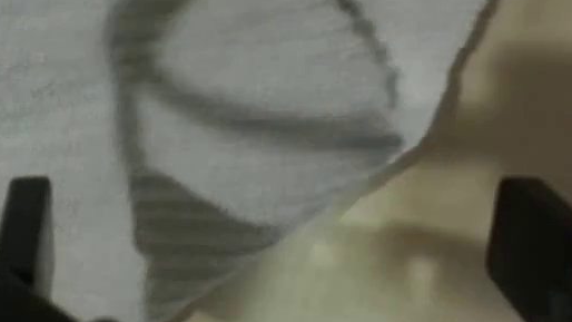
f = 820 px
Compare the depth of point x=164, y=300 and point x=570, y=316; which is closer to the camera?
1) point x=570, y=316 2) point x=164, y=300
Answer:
1)
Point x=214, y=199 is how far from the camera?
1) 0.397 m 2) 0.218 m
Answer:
2)
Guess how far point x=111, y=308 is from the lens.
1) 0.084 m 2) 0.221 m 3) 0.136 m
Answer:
2)
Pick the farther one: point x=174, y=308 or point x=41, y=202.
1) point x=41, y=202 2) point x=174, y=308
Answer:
2)
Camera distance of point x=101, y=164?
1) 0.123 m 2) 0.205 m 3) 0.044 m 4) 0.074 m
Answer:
2)
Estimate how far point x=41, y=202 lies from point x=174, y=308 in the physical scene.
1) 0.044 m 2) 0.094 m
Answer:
2)
